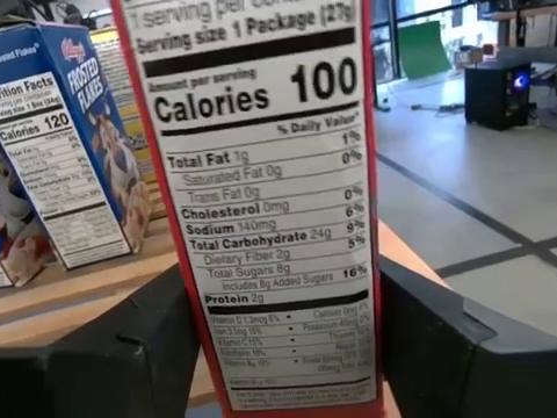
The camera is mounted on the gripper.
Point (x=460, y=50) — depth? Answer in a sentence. It's about 438.3 cm away.
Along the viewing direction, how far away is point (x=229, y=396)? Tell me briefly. 9.0 cm from the camera.
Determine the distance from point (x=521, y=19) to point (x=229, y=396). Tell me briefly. Just about 402.6 cm.
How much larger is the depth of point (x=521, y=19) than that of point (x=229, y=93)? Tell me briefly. Approximately 313.5 cm.
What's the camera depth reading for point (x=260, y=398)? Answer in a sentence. Its depth is about 9.0 cm.
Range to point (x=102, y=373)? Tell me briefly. Close to 4.6 cm.
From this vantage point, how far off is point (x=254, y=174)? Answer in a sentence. It's roughly 6.8 cm from the lens.
